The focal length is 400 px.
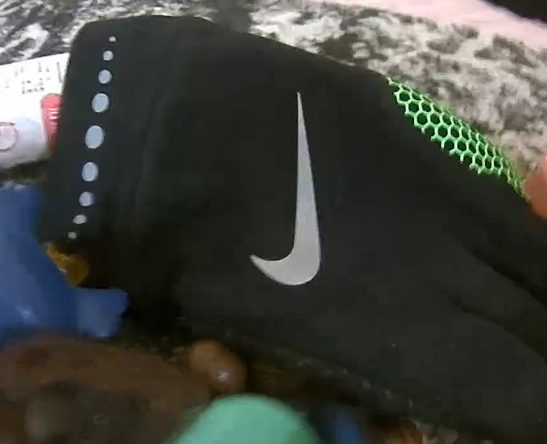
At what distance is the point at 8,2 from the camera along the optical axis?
0.275 m

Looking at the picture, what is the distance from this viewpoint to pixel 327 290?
0.393ft

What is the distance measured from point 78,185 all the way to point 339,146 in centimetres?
8.3

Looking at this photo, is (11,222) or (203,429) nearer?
(203,429)

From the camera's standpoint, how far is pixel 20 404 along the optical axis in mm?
78

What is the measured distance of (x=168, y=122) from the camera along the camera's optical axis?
0.447 feet

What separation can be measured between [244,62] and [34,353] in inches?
3.89

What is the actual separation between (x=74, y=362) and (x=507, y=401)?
111 millimetres

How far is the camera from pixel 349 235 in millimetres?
128

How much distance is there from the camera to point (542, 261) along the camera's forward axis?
123 millimetres

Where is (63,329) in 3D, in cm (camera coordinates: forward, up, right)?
(10.9, -2.8, -5.5)

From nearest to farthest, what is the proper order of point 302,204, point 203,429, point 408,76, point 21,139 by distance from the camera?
point 203,429, point 302,204, point 21,139, point 408,76

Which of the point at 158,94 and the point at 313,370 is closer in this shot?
the point at 313,370

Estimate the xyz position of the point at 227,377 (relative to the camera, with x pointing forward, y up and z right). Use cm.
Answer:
(11.6, -4.1, -1.2)

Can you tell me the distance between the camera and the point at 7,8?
0.268 metres

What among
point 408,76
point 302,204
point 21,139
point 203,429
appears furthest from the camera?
point 408,76

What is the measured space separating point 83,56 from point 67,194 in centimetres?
5.1

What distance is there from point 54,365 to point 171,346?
5.0 cm

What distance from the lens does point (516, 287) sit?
0.121 metres

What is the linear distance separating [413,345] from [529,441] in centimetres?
5.0

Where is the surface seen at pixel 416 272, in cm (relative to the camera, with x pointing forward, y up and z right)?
(11.9, -1.3, 3.8)

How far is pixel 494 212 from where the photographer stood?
0.390 feet

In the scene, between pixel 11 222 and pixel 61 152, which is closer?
pixel 11 222
